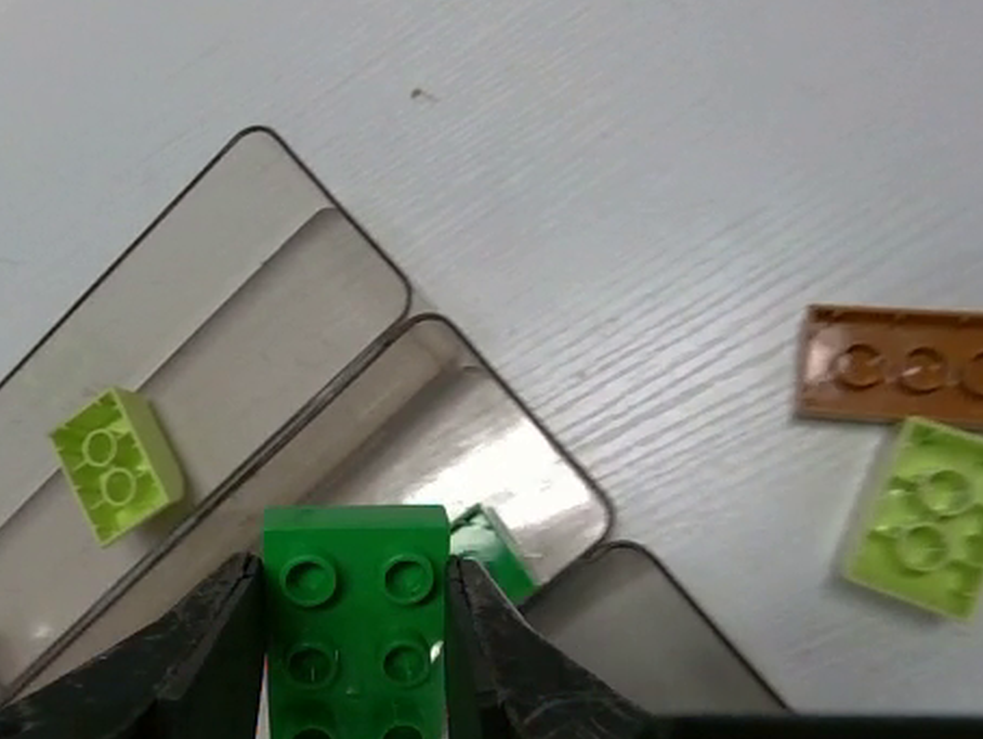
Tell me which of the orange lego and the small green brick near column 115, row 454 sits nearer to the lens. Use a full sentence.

The nearer to the camera, of the orange lego and the small green brick near column 115, row 454, is the orange lego.

